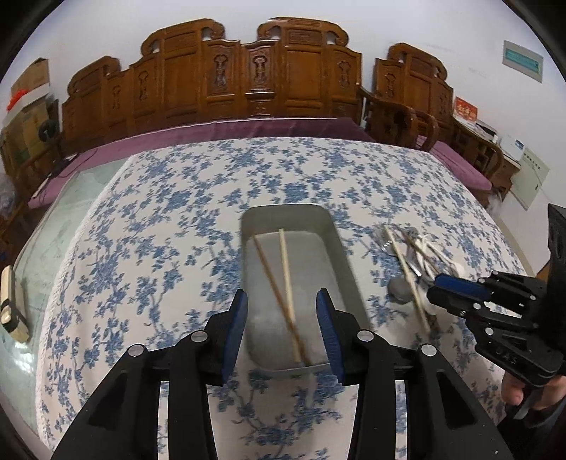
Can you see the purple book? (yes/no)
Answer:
no
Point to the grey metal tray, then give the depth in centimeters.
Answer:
(287, 210), 30.3 centimetres
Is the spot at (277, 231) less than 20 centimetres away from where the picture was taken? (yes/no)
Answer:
no
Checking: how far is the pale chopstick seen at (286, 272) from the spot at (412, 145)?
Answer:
about 78.4 centimetres
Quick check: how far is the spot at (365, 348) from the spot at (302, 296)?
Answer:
about 19.9 centimetres
